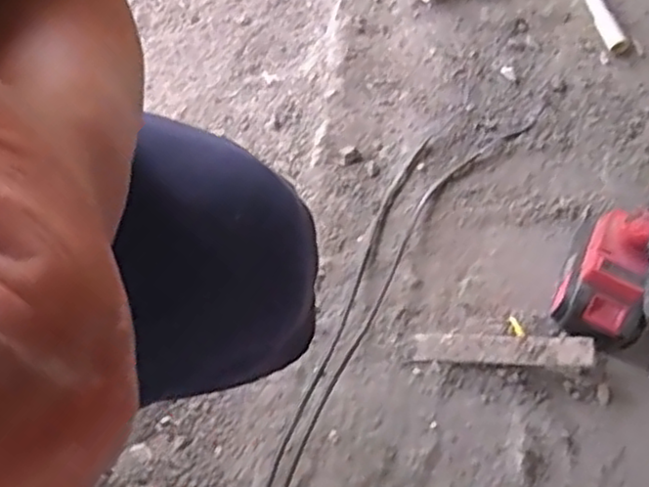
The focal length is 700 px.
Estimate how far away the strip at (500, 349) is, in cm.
63.4
